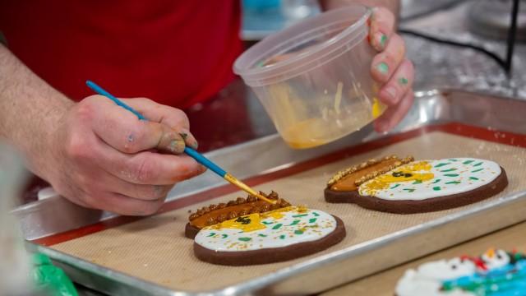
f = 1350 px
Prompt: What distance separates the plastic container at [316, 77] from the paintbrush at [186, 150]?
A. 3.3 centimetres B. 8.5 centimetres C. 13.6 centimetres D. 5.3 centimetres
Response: C. 13.6 centimetres

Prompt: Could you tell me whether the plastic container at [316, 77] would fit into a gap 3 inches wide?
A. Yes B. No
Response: B. No

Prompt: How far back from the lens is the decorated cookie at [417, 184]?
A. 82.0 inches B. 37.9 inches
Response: B. 37.9 inches

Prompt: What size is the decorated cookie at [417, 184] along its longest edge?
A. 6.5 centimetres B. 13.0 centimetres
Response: B. 13.0 centimetres

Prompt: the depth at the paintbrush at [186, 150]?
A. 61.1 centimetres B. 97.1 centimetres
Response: B. 97.1 centimetres

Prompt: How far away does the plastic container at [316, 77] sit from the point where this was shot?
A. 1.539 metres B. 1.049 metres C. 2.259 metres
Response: B. 1.049 metres

